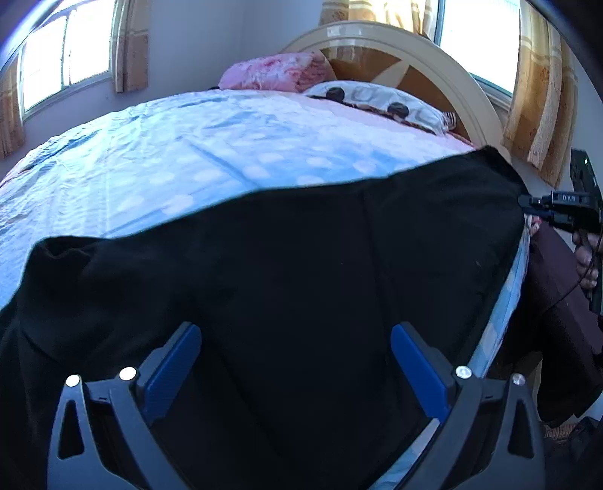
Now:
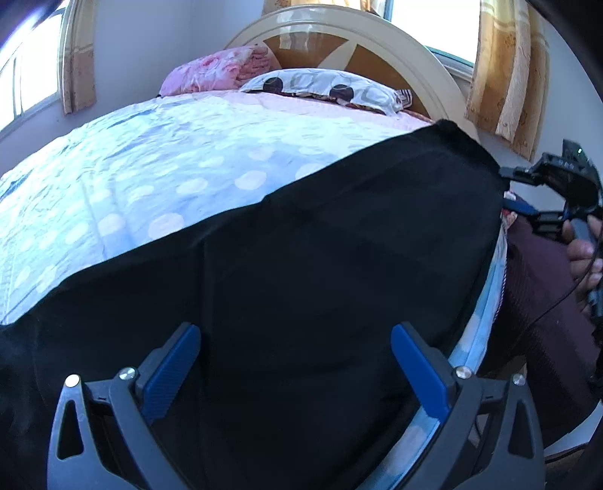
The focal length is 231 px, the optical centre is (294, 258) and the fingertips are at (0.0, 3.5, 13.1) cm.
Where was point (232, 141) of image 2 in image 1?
[329, 137]
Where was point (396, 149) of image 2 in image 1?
[455, 164]
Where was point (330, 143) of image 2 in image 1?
[409, 152]
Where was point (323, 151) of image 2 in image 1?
[407, 156]
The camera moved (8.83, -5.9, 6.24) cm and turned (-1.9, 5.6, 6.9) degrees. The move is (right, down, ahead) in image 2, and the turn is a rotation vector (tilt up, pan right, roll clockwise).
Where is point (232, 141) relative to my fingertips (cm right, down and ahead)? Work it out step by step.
In image 1: (329, 137)
Lens distortion: too large to triangulate
Depth: about 28.9 cm
Right of the camera: about -8.8 cm
Down from the camera: about -16.4 cm
Offset = (right, down, depth) - fingertips = (-8.8, -16.4, 28.9) - (0.0, 3.5, 13.1) = (-8.8, -19.9, 15.8) cm
Between the fingers? no
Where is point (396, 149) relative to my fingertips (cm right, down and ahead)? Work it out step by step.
In image 1: (455, 164)
Lens distortion: too large to triangulate
Depth: about 20.2 cm
Right of the camera: about 10.5 cm
Down from the camera: about -11.2 cm
Offset = (right, down, depth) - fingertips = (10.5, -11.2, 20.2) - (0.0, 3.5, 13.1) = (10.5, -14.7, 7.1) cm
Between the fingers? no
